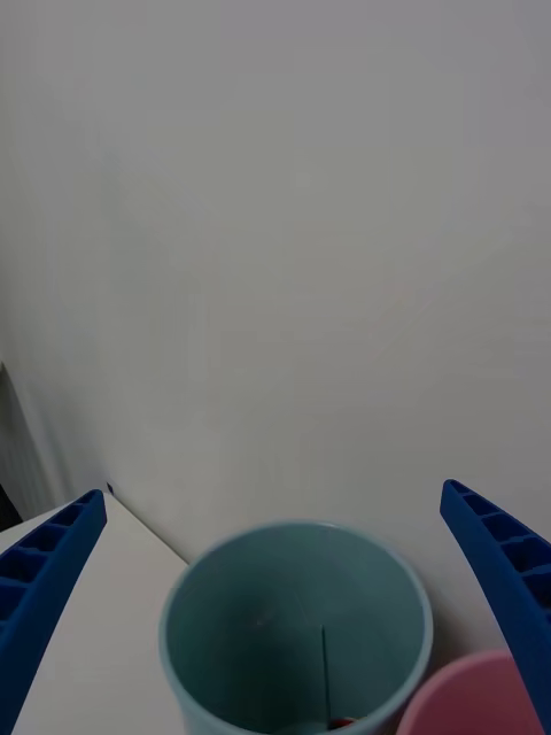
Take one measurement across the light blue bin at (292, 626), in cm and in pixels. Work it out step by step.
Real size ≈ 16.1 cm
Opposite edges: (160, 628), (433, 628)
Size in pixels = 433 - 160 = 273 px
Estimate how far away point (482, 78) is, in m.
0.21
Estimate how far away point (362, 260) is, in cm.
29.4
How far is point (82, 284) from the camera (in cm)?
69.4
